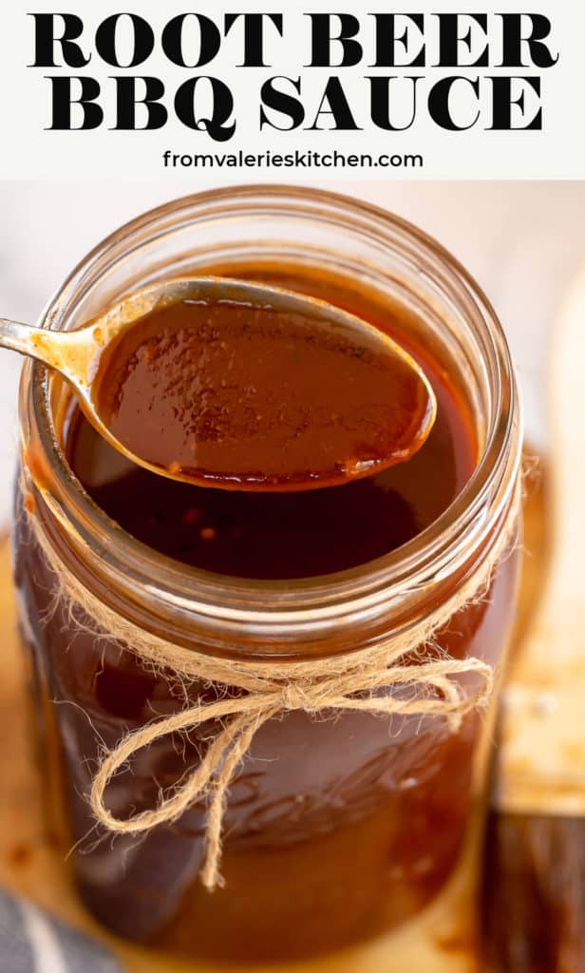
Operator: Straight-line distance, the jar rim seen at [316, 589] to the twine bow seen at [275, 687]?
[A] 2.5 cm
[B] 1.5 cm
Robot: [A]
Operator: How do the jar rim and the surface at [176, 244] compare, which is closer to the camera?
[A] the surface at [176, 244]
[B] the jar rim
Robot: [B]
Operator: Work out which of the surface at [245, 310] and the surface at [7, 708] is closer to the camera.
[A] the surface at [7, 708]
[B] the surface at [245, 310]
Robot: [B]
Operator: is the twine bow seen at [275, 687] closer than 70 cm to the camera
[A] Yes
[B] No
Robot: [A]
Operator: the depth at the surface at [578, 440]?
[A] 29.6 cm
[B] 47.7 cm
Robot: [B]
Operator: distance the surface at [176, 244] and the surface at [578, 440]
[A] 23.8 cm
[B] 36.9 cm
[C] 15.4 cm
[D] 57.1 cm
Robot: [C]
